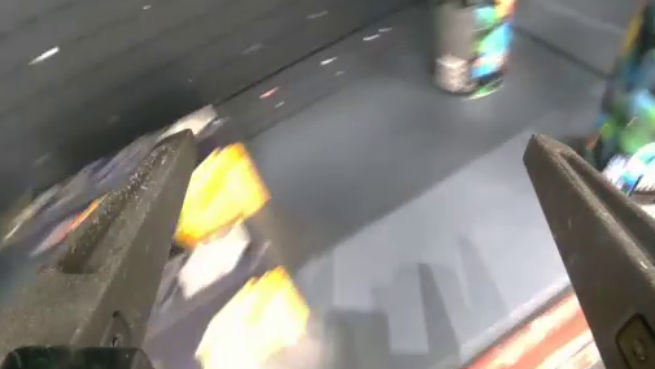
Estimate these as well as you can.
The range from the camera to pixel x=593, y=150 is 32.2 centimeters.
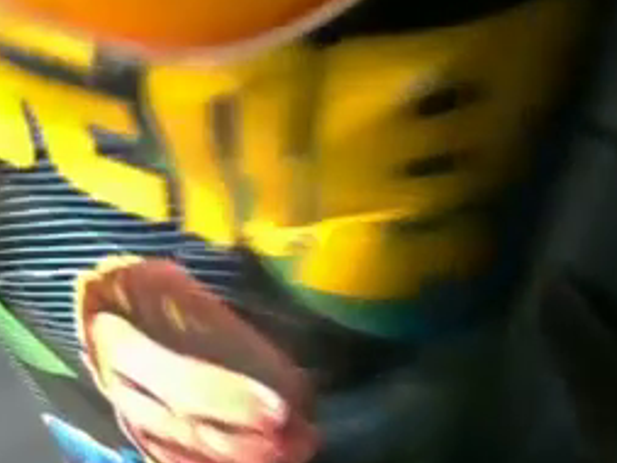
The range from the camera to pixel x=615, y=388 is 10.3 centimeters.
